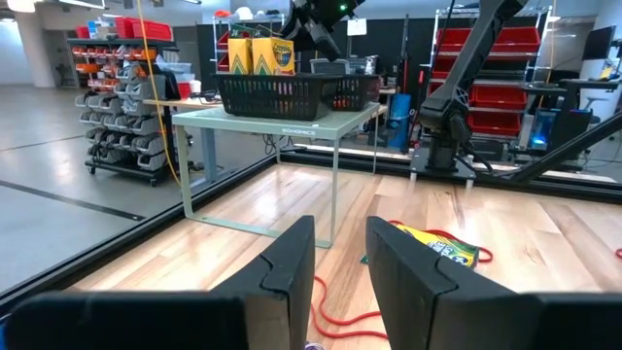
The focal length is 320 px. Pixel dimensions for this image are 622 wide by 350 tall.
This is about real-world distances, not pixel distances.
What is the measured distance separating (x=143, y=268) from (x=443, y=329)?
37.1cm

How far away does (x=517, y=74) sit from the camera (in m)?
3.34

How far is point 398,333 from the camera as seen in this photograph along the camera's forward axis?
0.253ft

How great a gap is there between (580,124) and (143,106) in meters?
3.99

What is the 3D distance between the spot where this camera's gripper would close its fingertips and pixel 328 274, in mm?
255

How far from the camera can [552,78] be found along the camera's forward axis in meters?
3.34

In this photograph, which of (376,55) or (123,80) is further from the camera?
(376,55)

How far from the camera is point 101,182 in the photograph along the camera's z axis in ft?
9.09

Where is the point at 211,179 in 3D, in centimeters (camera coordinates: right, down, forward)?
(-92.3, 1.5, 283.9)

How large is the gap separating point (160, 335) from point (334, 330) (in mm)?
266

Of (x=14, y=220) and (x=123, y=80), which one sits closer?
(x=14, y=220)

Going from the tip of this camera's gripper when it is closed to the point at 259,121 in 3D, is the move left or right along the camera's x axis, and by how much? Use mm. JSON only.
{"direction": "left", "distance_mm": 79}

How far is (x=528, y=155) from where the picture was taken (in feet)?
10.88

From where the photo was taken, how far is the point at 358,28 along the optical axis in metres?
3.60

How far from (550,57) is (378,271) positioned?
4274 mm

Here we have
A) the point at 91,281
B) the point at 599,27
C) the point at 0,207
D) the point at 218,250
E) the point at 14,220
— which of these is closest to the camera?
the point at 91,281

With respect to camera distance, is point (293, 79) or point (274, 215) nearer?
point (293, 79)

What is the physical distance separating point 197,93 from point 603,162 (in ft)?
12.95

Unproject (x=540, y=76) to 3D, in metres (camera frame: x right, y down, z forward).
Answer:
(2.453, -1.094, 3.360)

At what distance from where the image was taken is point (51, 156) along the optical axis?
346.0 centimetres

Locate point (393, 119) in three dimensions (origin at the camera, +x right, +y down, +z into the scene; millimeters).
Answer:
(877, -647, 3472)

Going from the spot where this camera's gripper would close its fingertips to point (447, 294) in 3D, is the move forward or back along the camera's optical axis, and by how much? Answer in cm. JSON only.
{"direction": "back", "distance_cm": 5.2}

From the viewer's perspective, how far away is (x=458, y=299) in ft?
0.18

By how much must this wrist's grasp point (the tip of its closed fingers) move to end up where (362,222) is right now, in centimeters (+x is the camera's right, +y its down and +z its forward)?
(6.3, 4.7, 36.0)

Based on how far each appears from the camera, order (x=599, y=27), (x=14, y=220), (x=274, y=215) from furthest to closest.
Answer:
1. (x=599, y=27)
2. (x=14, y=220)
3. (x=274, y=215)

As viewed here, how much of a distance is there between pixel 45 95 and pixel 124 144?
155.80 inches

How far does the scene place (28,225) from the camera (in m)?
2.03
